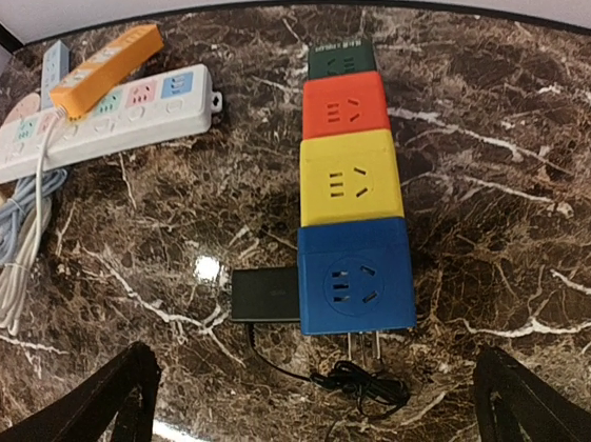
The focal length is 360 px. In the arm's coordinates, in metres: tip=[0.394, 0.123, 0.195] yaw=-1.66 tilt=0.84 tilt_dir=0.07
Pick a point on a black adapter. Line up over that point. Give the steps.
Black adapter: at (266, 297)
Spot straight below the gripper: (367, 343)
Error right in the image ≈ -0.054 m
Error up in the image ≈ 0.031 m
Image right, in the arm's axes = (cos(yaw), sin(yaw)) = (cos(-1.66), sin(-1.66)) = (-0.089, -0.996)
Image up, in the arm's axes = (-sin(yaw), cos(yaw)) = (0.996, -0.089)
Move = error right × image right + error up × image up = -0.054 × (-0.089, -0.996) + 0.031 × (0.996, -0.089) = (0.036, 0.051) m
New position = tip + move = (0.394, 0.123) + (0.036, 0.051) = (0.430, 0.174) m
Distance to move = √(0.036² + 0.051²) = 0.062 m
Lined up before the move (within 0.02 m)? 0.062 ≥ 0.02, so no
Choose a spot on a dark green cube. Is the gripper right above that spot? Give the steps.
Dark green cube: at (348, 57)
Spot straight below the gripper: (367, 343)
Error right in the image ≈ 0.000 m
Error up in the image ≈ 0.219 m
Image right, in the arm's axes = (cos(yaw), sin(yaw)) = (cos(-1.66), sin(-1.66)) = (-0.089, -0.996)
Image up, in the arm's axes = (-sin(yaw), cos(yaw)) = (0.996, -0.089)
Move = error right × image right + error up × image up = 0.000 × (-0.089, -0.996) + 0.219 × (0.996, -0.089) = (0.218, -0.019) m
New position = tip + move = (0.394, 0.123) + (0.218, -0.019) = (0.612, 0.104) m
Distance to move = √(0.218² + (-0.019)²) = 0.219 m
Lined up (within 0.02 m)? 0.219 ≥ 0.02, so no
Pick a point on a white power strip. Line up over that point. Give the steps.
White power strip: at (154, 109)
Spot straight below the gripper: (367, 343)
Error right in the image ≈ -0.193 m
Error up in the image ≈ 0.208 m
Image right, in the arm's axes = (cos(yaw), sin(yaw)) = (cos(-1.66), sin(-1.66)) = (-0.089, -0.996)
Image up, in the arm's axes = (-sin(yaw), cos(yaw)) = (0.996, -0.089)
Move = error right × image right + error up × image up = -0.193 × (-0.089, -0.996) + 0.208 × (0.996, -0.089) = (0.224, 0.174) m
New position = tip + move = (0.394, 0.123) + (0.224, 0.174) = (0.618, 0.297) m
Distance to move = √(0.224² + 0.174²) = 0.284 m
Lined up before the move (within 0.02 m)? 0.284 ≥ 0.02, so no
